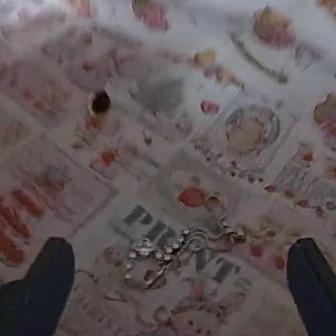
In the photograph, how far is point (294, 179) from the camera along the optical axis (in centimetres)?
18.3

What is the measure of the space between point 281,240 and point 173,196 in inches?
2.04

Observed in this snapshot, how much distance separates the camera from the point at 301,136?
0.200m

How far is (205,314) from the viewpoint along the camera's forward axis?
0.462ft

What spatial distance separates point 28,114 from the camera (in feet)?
0.668

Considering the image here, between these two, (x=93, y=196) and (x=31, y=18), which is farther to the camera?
(x=31, y=18)

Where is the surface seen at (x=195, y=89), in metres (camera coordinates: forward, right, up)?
(0.222, 0.016, 0.045)

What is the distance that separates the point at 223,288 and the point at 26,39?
0.208 metres

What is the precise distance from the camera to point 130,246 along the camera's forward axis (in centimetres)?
16.0

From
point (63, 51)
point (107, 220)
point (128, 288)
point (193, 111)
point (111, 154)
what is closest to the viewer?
point (128, 288)

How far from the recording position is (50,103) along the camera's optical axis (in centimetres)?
21.0

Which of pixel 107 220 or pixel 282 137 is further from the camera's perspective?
pixel 282 137

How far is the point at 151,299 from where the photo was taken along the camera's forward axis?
145mm

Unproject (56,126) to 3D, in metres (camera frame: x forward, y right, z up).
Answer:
(0.200, -0.059, 0.022)

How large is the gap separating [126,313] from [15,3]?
0.885ft

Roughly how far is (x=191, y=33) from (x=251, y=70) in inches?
1.72

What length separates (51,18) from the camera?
0.268m
